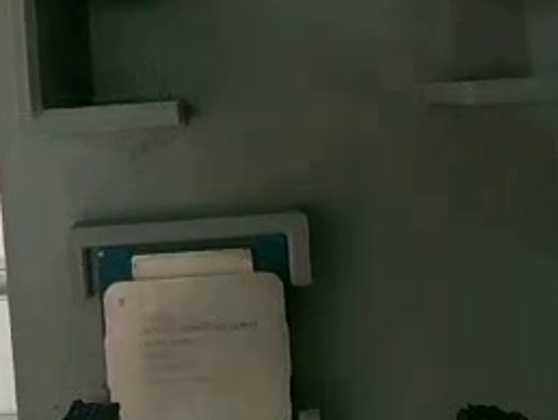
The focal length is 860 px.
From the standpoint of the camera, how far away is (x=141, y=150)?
0.211m

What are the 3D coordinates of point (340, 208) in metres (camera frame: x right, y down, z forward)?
(0.015, -0.001, 0.217)

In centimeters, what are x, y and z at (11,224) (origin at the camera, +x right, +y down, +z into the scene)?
(-6.7, 0.3, 21.2)

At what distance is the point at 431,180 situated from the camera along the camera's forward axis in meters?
0.218

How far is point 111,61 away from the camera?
0.208m

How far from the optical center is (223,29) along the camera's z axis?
20.8 centimetres

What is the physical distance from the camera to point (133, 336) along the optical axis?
0.203m

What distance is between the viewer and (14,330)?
0.216 m

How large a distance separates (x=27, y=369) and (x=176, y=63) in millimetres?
85

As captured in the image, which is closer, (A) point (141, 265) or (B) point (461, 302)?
(A) point (141, 265)

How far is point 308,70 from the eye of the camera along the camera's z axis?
21.1 centimetres

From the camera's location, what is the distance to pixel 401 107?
8.44 inches

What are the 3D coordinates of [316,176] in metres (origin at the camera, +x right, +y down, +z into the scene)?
(0.009, -0.009, 0.216)

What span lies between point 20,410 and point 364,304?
90 mm

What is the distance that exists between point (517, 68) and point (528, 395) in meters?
0.084

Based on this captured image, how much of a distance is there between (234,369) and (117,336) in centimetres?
2.8

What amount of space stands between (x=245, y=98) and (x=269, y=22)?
20 mm

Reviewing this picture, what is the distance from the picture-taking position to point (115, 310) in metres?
0.202

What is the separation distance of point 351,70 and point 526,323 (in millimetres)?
79

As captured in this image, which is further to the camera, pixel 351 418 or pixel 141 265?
pixel 351 418
